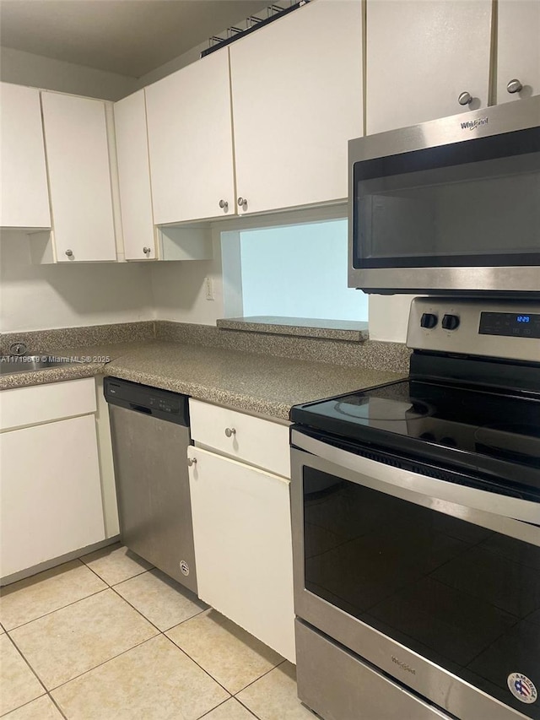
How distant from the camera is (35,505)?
2244 mm

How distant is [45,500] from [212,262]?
1.32m

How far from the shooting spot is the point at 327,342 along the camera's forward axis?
6.89 ft

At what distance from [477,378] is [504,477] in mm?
527

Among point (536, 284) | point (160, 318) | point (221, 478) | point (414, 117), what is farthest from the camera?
point (160, 318)

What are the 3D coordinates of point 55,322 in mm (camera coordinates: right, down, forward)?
(-1097, -190, 2805)

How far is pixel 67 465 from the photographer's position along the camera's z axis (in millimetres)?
2309

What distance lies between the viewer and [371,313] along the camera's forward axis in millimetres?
1932

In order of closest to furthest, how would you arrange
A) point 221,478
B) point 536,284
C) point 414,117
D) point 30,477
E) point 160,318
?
1. point 536,284
2. point 414,117
3. point 221,478
4. point 30,477
5. point 160,318

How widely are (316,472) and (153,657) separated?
0.97 meters

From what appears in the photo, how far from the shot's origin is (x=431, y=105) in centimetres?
141

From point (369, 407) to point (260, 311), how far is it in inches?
69.3

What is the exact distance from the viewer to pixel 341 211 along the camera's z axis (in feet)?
6.69

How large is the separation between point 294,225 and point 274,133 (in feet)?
1.67

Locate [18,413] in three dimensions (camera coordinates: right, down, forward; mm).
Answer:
(-983, 208, 2150)

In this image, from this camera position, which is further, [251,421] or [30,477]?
[30,477]

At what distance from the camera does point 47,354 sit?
2.68 metres

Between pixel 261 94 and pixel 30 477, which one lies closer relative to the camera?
pixel 261 94

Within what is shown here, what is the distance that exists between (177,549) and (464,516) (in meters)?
1.30

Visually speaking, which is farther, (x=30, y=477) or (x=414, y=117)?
(x=30, y=477)

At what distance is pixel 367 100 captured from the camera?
5.08 feet

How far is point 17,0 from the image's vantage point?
2.08 metres

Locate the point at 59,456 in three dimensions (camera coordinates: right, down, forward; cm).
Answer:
(-88, 40, 229)
